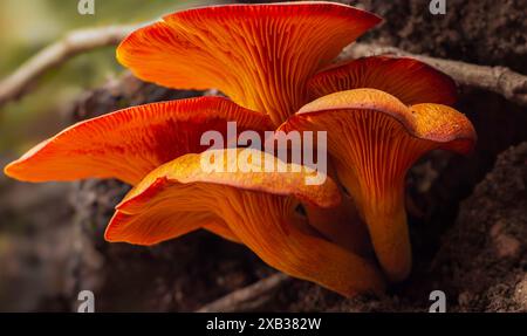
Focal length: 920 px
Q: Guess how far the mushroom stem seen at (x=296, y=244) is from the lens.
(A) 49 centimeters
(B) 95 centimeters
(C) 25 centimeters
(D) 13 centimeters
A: C
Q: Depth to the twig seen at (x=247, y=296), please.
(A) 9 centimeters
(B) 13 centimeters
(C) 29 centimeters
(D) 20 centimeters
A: C
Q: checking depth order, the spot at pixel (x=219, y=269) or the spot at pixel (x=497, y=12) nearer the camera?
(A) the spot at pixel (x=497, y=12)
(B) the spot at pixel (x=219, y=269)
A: A
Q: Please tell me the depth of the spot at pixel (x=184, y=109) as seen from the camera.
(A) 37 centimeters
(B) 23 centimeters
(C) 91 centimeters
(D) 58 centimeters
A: B
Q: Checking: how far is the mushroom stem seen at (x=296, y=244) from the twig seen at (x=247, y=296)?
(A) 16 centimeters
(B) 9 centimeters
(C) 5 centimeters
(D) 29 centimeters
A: C
